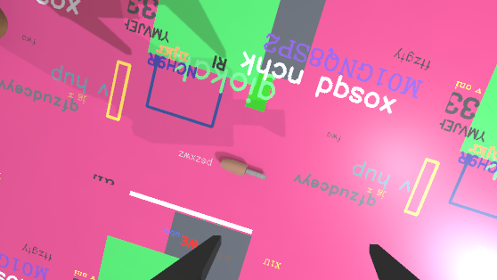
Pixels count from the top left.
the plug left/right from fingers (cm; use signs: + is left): 4.6
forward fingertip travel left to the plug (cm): 10.4
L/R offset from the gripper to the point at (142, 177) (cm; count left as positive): 13.3
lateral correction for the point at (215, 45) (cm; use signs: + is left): 6.6
